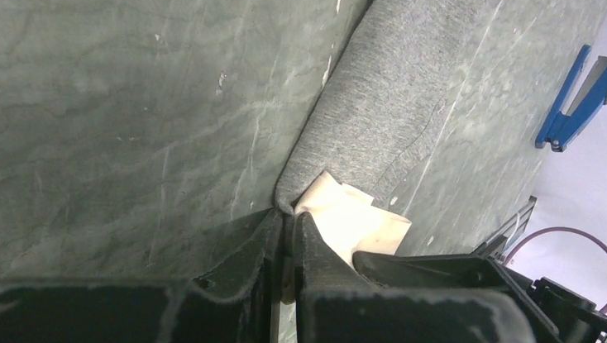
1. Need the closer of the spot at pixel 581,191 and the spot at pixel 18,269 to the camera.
spot at pixel 18,269
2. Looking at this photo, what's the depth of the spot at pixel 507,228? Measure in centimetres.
57.1
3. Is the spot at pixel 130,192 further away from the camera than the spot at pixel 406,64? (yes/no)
No.
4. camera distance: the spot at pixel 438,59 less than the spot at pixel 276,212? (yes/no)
No.
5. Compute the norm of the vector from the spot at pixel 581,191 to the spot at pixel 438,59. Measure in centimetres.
60.8
